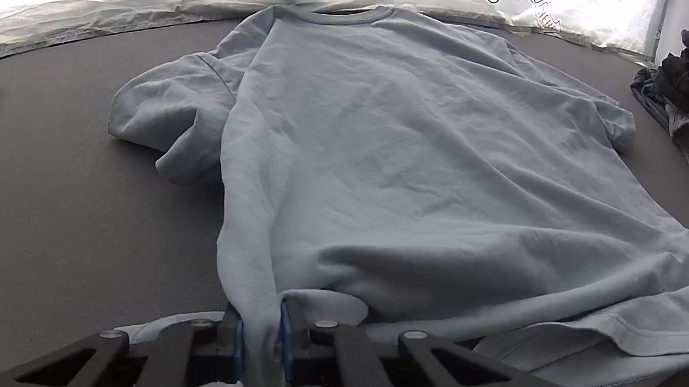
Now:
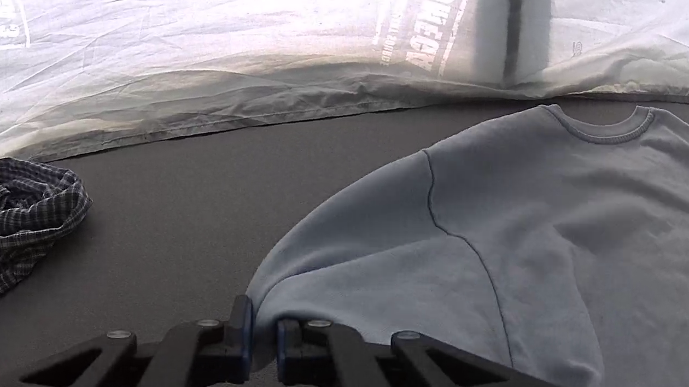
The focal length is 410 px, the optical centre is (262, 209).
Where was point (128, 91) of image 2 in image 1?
[24, 15]
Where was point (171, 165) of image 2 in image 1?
[47, 60]
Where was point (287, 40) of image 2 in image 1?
out of view
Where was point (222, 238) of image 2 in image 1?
[70, 90]
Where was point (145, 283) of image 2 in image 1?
[21, 117]
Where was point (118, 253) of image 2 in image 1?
[7, 107]
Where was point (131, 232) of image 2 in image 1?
[16, 95]
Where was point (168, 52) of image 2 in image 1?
out of view
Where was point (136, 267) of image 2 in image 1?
[17, 111]
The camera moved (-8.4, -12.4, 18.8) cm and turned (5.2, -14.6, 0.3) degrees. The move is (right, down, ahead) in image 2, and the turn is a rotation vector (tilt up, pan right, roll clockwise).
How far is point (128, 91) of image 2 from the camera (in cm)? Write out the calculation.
Same point in image 1: (24, 15)
Lens distortion: too large to triangulate
Depth by eye ≈ 45.3 cm
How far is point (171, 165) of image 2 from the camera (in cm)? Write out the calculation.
Same point in image 1: (47, 60)
Lens distortion: too large to triangulate
Depth by eye ≈ 40.5 cm
